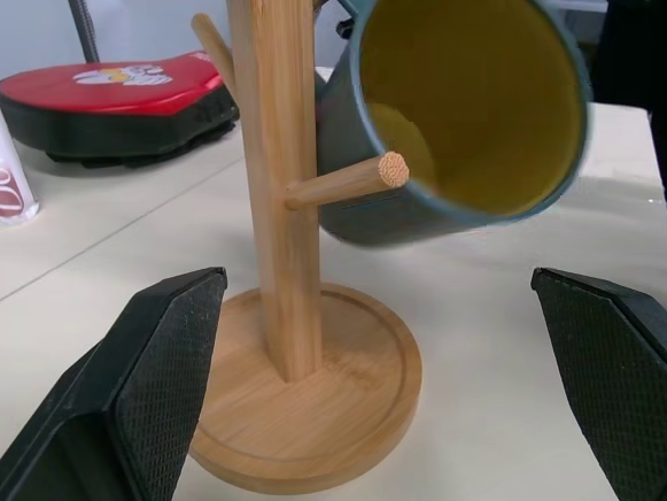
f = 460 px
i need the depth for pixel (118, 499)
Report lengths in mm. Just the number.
63
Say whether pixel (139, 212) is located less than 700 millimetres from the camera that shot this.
yes
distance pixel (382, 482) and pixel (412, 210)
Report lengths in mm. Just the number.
122
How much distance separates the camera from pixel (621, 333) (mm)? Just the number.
71
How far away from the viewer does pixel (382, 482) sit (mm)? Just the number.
191
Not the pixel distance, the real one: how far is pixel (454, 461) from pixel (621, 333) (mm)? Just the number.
150
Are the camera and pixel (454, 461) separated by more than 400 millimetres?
no
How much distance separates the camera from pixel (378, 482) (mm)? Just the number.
191
